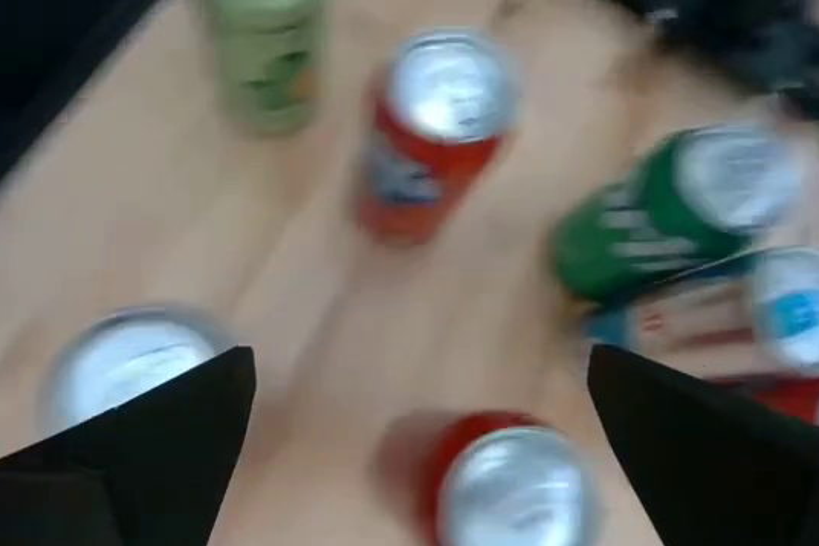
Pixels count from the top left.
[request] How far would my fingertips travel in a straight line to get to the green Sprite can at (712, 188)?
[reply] Roughly 0.170m.
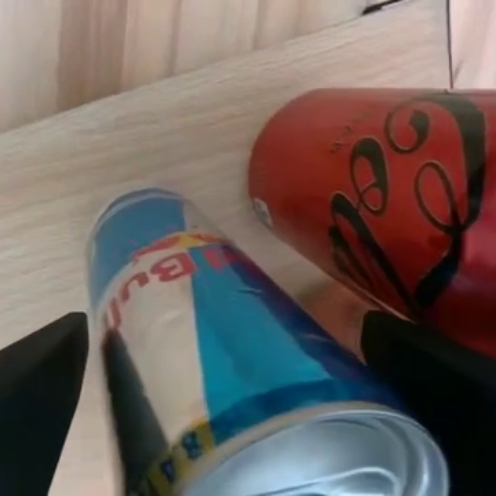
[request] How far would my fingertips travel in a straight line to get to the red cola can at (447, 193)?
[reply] Roughly 0.055m.
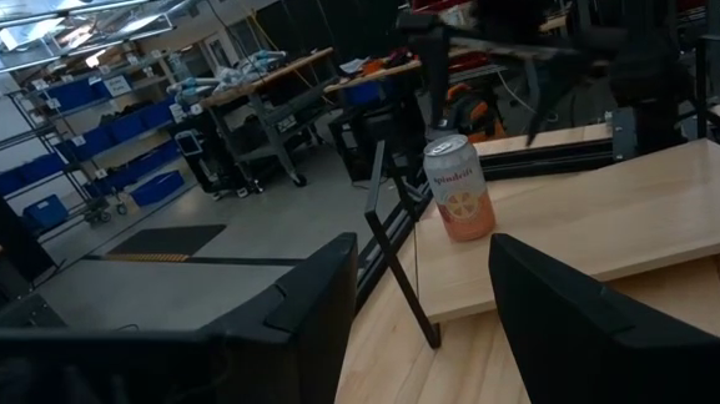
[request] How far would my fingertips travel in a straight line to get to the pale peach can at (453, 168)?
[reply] Roughly 0.360m.
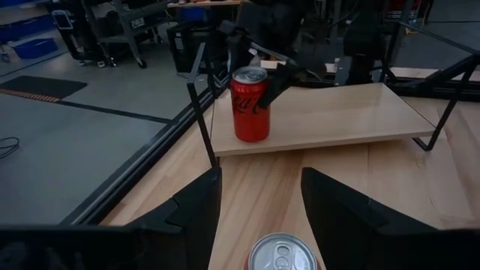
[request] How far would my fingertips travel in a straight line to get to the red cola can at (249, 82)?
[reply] Roughly 0.276m.
